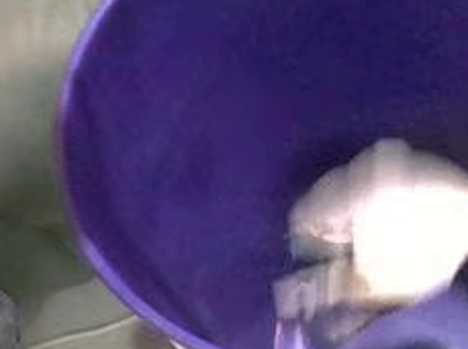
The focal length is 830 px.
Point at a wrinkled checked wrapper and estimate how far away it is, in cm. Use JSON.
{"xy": [389, 225], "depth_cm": 52.7}
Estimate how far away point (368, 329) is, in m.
0.58
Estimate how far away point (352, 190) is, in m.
0.54
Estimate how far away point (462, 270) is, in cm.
57.7
